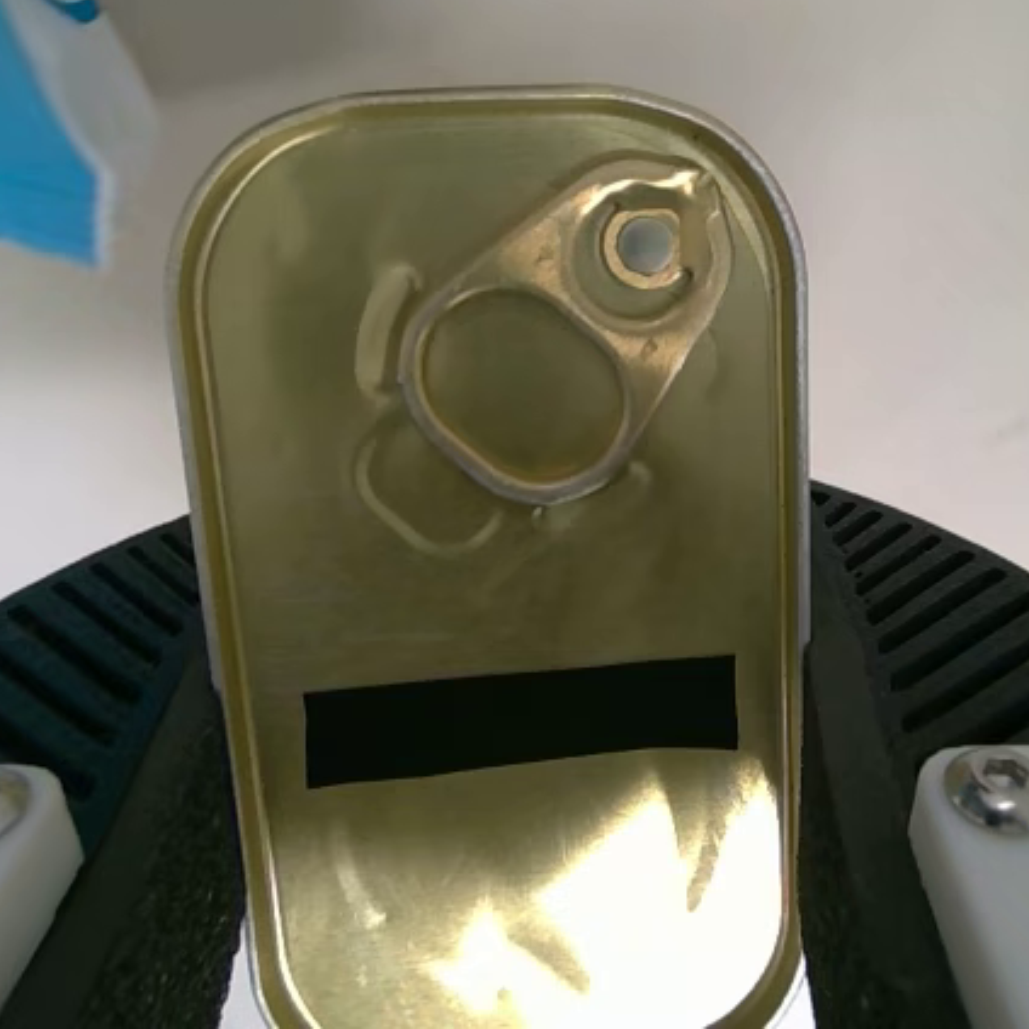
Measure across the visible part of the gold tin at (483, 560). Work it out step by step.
True size: about 5.2 cm
Endpoints: (201, 565), (803, 555)
Apparent size = sqrt((803 - 201)^2 + (565 - 555)^2) = 602 px
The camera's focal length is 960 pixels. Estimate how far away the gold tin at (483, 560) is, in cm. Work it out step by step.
Depth = focal length * true size / apparent size = 960 * 5.2 / 602 = 8.3 cm
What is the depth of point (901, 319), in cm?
18.7
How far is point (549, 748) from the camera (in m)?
0.09
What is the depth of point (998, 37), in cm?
18.0
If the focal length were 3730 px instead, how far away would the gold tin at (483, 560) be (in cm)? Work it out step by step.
Depth = focal length * true size / apparent size = 3730 * 5.2 / 602 = 32.2 cm
